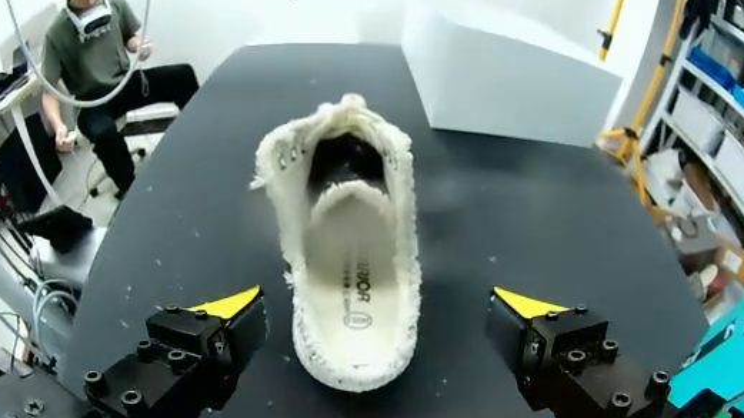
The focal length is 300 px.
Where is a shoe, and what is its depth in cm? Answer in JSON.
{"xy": [346, 250], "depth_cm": 19.7}
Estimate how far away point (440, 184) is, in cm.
30.7
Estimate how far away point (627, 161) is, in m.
1.716
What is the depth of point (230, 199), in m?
0.260
